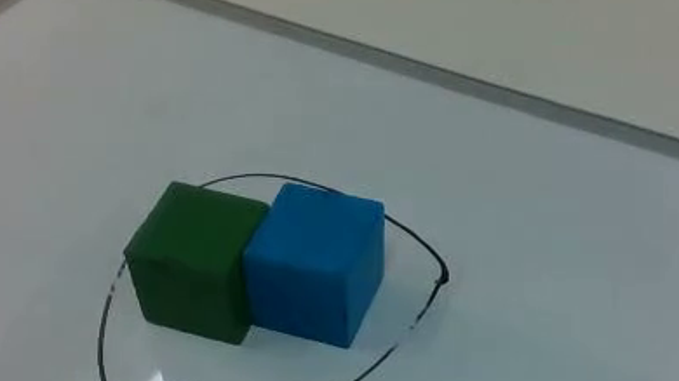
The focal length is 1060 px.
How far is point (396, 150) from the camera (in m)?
0.586
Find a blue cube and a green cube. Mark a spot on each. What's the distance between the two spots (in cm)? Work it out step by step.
Blue cube: at (312, 261), depth: about 45.6 cm
Green cube: at (185, 253), depth: about 46.2 cm
Difference across the image: about 5.6 cm
Depth difference = 46.2 - 45.6 = 0.6 cm
Total distance = sqrt(difference across the image^2 + depth difference^2) = sqrt(5.6^2 + 0.6^2) = 5.6 cm
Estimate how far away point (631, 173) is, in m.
0.568
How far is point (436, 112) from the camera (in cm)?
60.8
